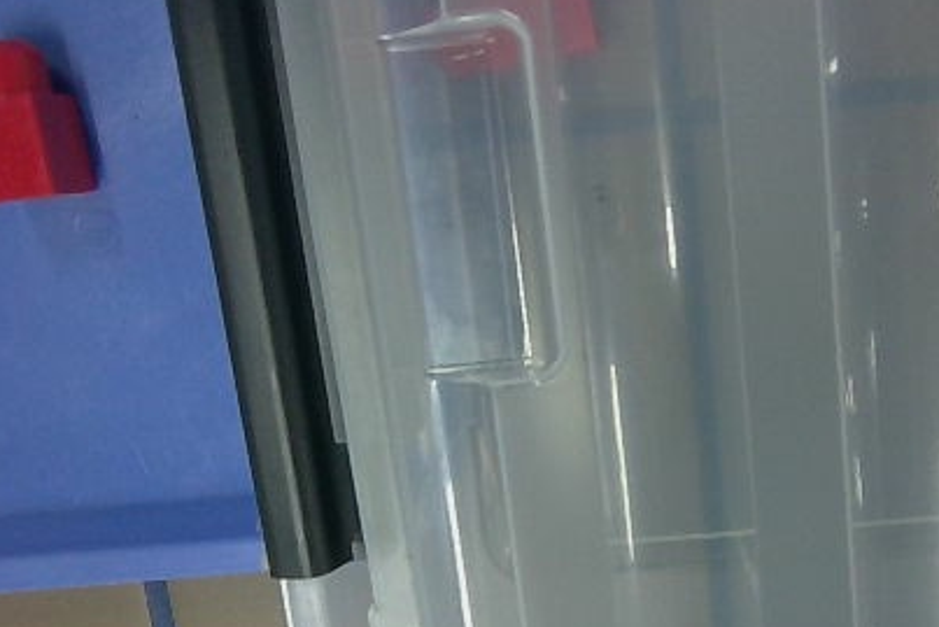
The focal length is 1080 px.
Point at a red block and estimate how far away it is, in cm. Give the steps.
Position in the image: (22, 124)
Edge pixels: (3, 40), (35, 200)
Apparent size = sqrt((35 - 3)^2 + (200 - 40)^2) = 163 px
True size ≈ 5.9 cm
Distance = focal length * true size / apparent size = 1080 * 5.9 / 163 = 39.1 cm
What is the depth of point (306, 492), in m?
0.264
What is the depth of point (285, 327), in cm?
25.4
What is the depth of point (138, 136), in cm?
41.8
